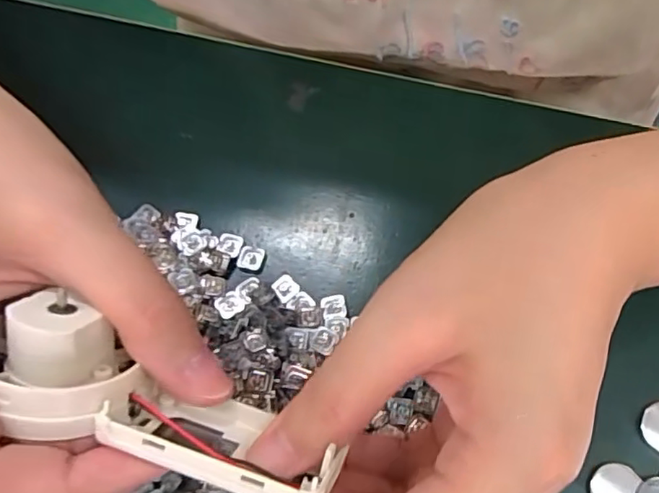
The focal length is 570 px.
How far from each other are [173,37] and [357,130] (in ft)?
0.34

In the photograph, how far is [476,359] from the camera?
4.78 inches

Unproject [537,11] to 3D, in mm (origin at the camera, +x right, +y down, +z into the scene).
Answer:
(85, -93, 232)

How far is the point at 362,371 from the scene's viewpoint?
13.4cm

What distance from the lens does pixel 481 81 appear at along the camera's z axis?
1.050 feet

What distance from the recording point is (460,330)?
0.404ft

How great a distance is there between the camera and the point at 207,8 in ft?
0.97

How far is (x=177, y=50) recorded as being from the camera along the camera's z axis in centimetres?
33.3

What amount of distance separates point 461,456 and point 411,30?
0.680 ft

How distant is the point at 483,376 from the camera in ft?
0.39

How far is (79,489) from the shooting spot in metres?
0.14

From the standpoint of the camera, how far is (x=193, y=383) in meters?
0.16

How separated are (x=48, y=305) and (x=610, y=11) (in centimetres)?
21.4

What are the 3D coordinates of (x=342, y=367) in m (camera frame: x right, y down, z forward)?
(0.004, 0.030, 0.139)

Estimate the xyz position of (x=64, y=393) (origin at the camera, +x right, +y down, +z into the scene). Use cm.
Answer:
(-6.0, 3.6, 14.6)
